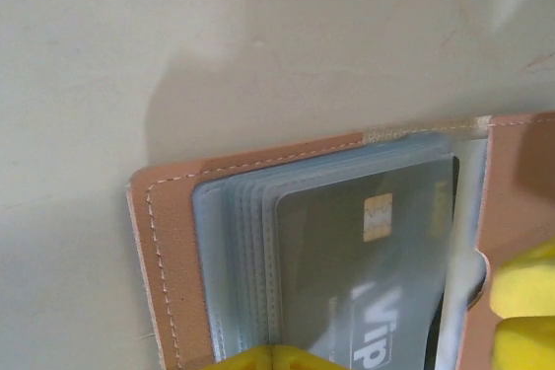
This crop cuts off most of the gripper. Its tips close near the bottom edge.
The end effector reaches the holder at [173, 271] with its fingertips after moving 2.2 centimeters left, 2.5 centimeters up and 0.2 centimeters forward.
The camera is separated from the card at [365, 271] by 9.5 centimeters.
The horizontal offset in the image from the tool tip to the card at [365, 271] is 2.2 centimeters right.
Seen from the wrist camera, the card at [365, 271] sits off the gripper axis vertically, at 2.0 centimeters up.
